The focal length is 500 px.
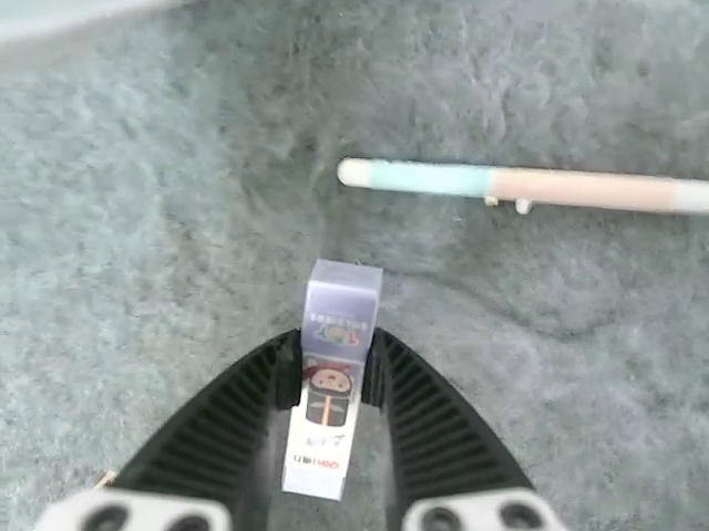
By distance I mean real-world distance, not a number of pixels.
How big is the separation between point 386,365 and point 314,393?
26 millimetres

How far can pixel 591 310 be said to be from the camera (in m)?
0.200

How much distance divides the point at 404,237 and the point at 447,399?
11.8cm

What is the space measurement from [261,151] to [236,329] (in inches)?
3.38

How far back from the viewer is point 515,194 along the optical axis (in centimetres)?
19.6

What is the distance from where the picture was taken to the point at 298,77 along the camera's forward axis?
8.70 inches

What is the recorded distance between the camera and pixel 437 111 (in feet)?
0.679

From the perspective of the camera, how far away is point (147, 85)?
0.790ft

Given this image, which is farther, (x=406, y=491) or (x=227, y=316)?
(x=227, y=316)

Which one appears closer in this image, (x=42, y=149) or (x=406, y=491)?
(x=406, y=491)

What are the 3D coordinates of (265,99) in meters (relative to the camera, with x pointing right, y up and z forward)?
(-0.045, 0.076, 0.226)

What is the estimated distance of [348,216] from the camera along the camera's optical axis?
0.222m

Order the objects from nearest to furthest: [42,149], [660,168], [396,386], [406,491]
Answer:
1. [406,491]
2. [396,386]
3. [660,168]
4. [42,149]

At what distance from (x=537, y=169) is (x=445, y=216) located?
0.040m

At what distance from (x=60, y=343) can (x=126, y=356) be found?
0.139 ft

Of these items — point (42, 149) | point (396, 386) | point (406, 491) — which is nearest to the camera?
point (406, 491)

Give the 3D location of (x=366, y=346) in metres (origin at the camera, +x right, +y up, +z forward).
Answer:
(0.000, -0.021, 0.127)

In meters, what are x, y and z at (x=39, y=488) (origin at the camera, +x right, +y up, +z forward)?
(-0.186, -0.127, 0.284)

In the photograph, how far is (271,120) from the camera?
226 millimetres

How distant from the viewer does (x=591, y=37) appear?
0.624 ft

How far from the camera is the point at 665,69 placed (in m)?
0.185

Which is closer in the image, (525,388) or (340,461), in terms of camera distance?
(340,461)

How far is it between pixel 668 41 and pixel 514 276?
0.103 m
